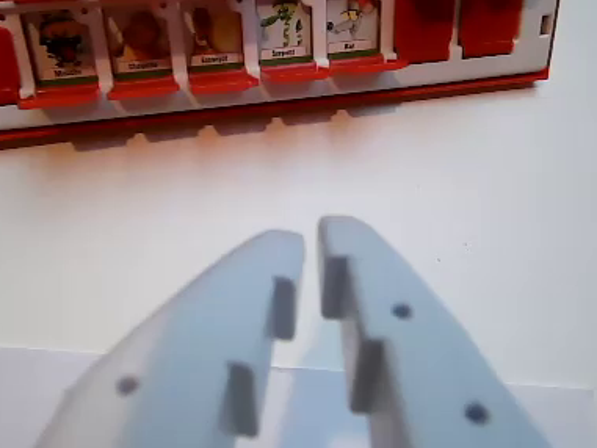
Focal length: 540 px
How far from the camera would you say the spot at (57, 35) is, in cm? Somewhere near 21.0 cm.
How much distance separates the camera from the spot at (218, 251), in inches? The spot at (218, 251) sits about 8.9 in away.
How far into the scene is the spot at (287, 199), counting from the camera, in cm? The camera is 23.8 cm from the spot at (287, 199).
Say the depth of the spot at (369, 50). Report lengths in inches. It's about 9.7 in away.
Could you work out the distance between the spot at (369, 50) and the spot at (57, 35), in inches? Approximately 5.3 in.
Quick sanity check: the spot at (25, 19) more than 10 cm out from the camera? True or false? True.
